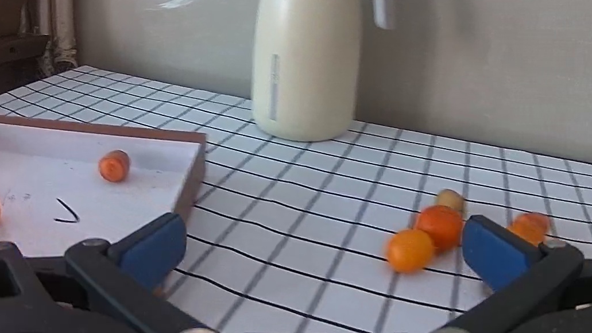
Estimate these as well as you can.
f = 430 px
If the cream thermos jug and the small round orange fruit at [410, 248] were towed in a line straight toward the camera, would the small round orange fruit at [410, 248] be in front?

yes

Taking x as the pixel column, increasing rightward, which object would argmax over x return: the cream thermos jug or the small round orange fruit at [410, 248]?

the small round orange fruit

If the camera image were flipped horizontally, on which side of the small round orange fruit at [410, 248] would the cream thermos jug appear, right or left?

right

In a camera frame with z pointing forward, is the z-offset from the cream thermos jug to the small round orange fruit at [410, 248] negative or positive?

negative

